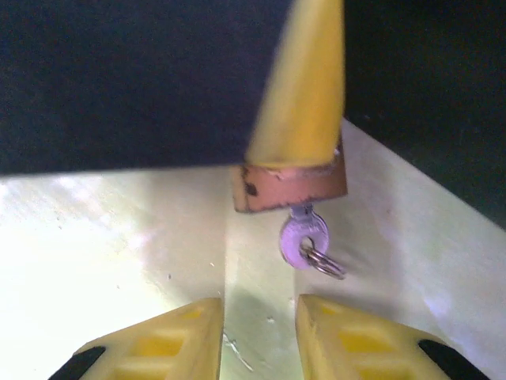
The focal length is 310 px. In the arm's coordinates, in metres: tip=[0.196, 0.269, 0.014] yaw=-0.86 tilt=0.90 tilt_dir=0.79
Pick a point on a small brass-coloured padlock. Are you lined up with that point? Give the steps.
Small brass-coloured padlock: pixel (288, 189)
Going straight down, the gripper lands at: (262, 312)
Offset right in the image ≈ 0.010 m
Offset up in the image ≈ 0.023 m
Image right, in the arm's axes = (cos(yaw), sin(yaw)) = (cos(-0.86), sin(-0.86)) = (0.652, -0.758)
Image up, in the arm's axes = (-sin(yaw), cos(yaw)) = (0.758, 0.652)
Move = offset right × image right + offset up × image up = 0.010 × (0.652, -0.758) + 0.023 × (0.758, 0.652) = (0.024, 0.007) m
Target = tip + move = (0.196, 0.269) + (0.024, 0.007) = (0.220, 0.276) m
Distance to move = √(0.024² + 0.007²) = 0.025 m
Lined up (within 0.02 m)? 0.025 ≥ 0.02, so no
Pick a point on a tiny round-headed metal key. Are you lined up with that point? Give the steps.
Tiny round-headed metal key: pixel (302, 236)
Going straight down, the gripper lands at: (262, 312)
Offset right in the image ≈ 0.014 m
Offset up in the image ≈ 0.021 m
Image right, in the arm's axes = (cos(yaw), sin(yaw)) = (cos(-0.86), sin(-0.86)) = (0.652, -0.758)
Image up, in the arm's axes = (-sin(yaw), cos(yaw)) = (0.758, 0.652)
Move = offset right × image right + offset up × image up = 0.014 × (0.652, -0.758) + 0.021 × (0.758, 0.652) = (0.025, 0.003) m
Target = tip + move = (0.196, 0.269) + (0.025, 0.003) = (0.221, 0.272) m
Distance to move = √(0.025² + 0.003²) = 0.025 m
Lined up (within 0.02 m)? 0.025 ≥ 0.02, so no
